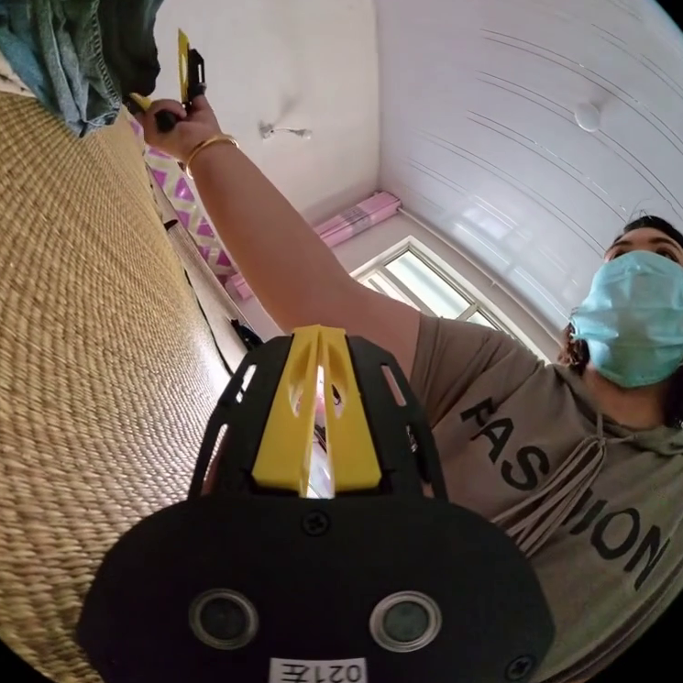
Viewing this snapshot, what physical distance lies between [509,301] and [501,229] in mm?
886

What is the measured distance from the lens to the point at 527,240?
2.204 metres

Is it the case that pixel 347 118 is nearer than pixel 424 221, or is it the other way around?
pixel 347 118

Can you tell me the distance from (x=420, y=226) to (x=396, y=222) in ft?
1.117

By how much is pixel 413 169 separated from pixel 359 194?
84.2cm

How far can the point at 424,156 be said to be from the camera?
8.072ft

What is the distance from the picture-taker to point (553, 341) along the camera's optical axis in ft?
8.449

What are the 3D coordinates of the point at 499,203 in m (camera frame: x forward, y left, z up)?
(2.192, -1.680, 1.396)

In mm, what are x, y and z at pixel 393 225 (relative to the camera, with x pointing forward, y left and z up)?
(3294, -735, 1568)

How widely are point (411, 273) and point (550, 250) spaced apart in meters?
1.712

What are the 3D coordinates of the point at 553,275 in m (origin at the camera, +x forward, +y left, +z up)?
(2.180, -2.277, 0.654)

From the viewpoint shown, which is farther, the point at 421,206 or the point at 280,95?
the point at 421,206

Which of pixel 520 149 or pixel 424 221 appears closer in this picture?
pixel 520 149

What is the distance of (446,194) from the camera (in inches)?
103.70

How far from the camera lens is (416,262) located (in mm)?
3293

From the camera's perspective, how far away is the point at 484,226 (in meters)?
2.532

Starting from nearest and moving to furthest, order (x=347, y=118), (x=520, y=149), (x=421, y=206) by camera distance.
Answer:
(x=520, y=149)
(x=347, y=118)
(x=421, y=206)

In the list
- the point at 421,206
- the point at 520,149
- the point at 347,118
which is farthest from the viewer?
the point at 421,206

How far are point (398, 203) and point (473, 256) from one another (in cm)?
127.0

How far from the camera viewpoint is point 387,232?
3.240 meters

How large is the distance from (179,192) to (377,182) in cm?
267.8

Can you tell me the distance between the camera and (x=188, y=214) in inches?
77.79

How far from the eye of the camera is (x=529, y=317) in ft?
8.871
